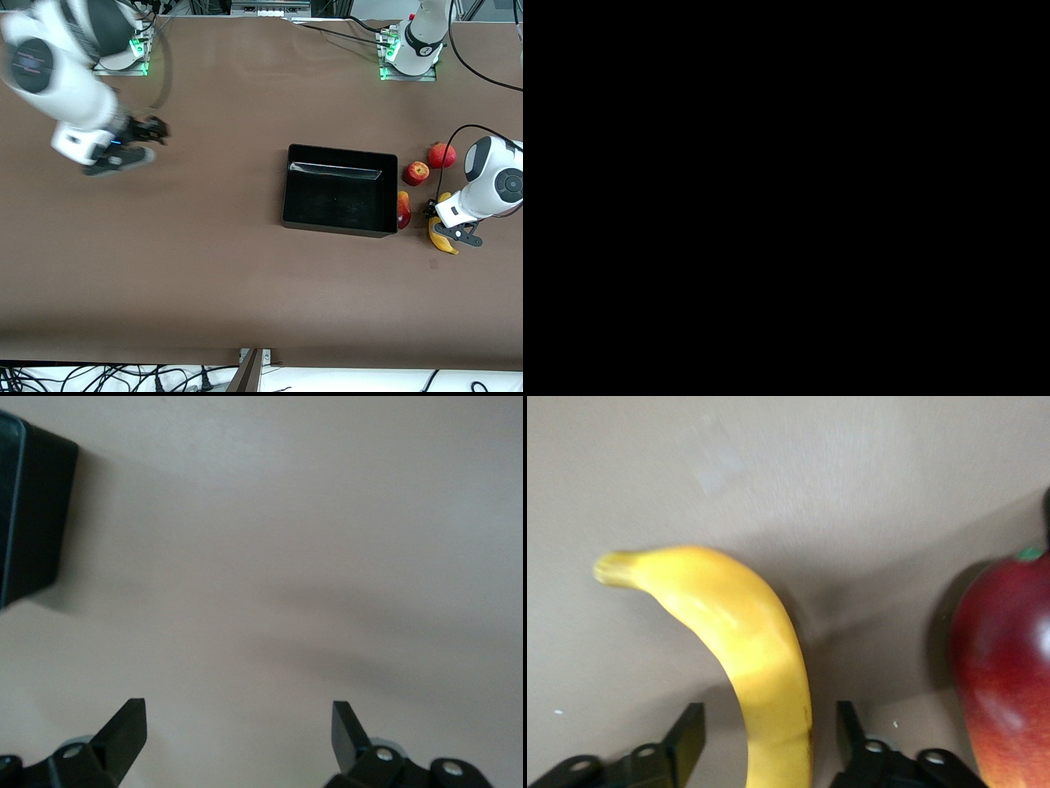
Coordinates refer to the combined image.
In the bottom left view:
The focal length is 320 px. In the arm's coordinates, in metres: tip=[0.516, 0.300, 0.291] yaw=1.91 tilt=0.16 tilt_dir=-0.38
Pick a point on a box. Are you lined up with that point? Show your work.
Box: pixel (28, 518)
Where the gripper would land: (275, 585)
Error right in the picture ~ -0.299 m
Error up in the picture ~ 0.099 m
Picture right, in the arm's axes = (cos(yaw), sin(yaw)) = (cos(1.91), sin(1.91)) = (-0.333, 0.943)
Picture up, in the arm's axes = (-sin(yaw), cos(yaw)) = (-0.943, -0.333)
Move = error right * picture right + error up * picture up = -0.299 * (-0.333, 0.943) + 0.099 * (-0.943, -0.333) = (0.006, -0.315) m
New position = tip + move = (0.516, 0.300) + (0.006, -0.315) = (0.522, -0.015) m
Distance to move = sqrt(0.006**2 + (-0.315)**2) = 0.315 m
Lined up (within 0.02 m)? 0.315 >= 0.02, so no
